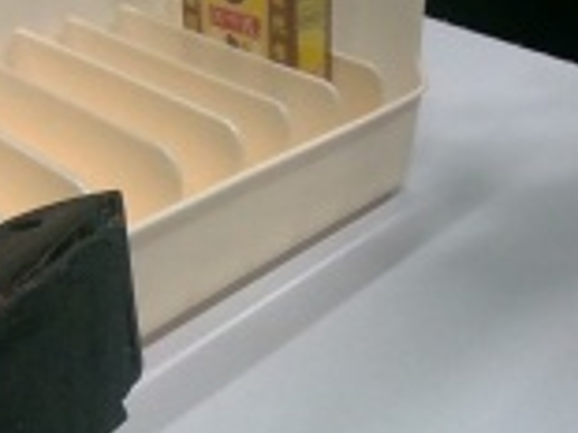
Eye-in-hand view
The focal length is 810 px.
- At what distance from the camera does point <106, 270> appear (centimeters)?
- 8.5 cm, roughly.
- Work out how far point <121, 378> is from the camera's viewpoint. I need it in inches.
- 3.5 in or so.
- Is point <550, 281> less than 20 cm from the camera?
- no
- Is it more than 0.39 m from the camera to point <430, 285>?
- no
